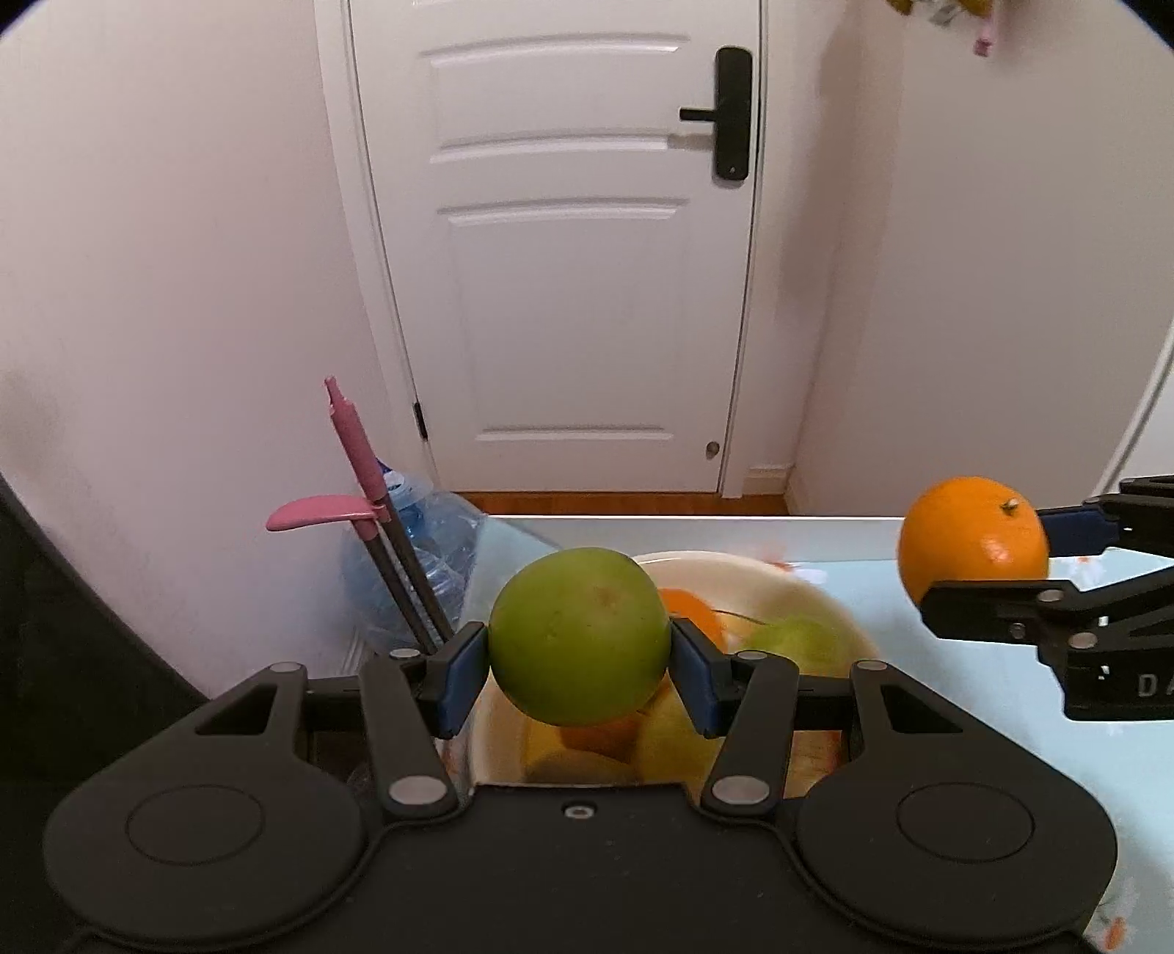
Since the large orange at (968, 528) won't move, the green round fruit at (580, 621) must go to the right in the image to meet it.
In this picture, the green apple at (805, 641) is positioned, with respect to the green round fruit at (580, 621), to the right.
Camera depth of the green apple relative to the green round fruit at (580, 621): farther.
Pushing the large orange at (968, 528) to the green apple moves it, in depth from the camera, farther
